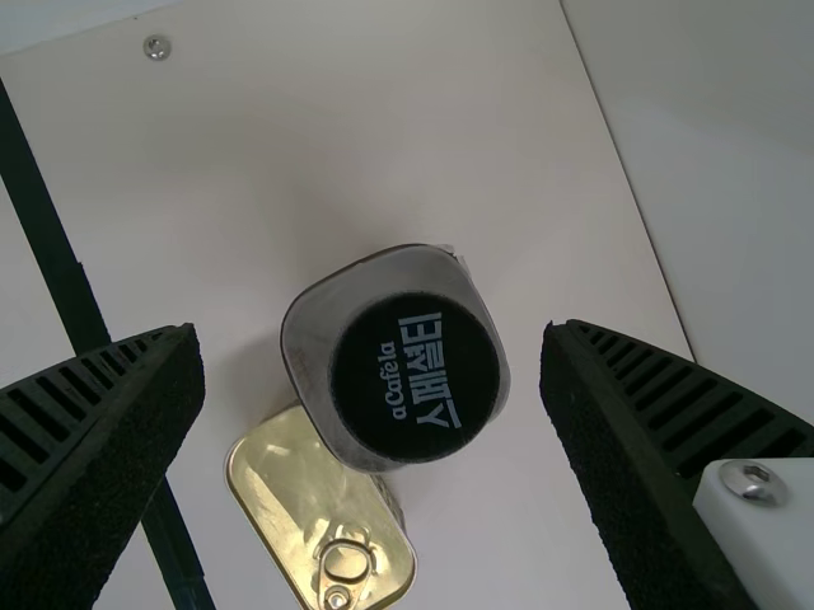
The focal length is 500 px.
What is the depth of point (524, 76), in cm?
28.9
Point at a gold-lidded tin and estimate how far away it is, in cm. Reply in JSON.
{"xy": [328, 521], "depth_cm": 22.3}
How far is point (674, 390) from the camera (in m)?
0.084
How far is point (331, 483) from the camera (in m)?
0.223
